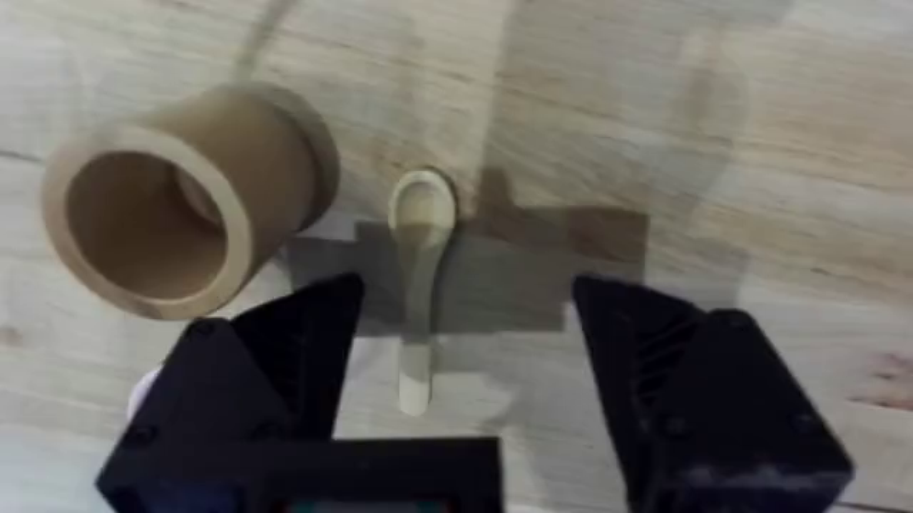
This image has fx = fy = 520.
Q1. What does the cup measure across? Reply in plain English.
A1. The physical width of the cup comes out to 5.5 cm.

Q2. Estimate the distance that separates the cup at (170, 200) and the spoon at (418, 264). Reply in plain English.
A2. The vector from the cup to the spoon has a length of 9.0 cm.

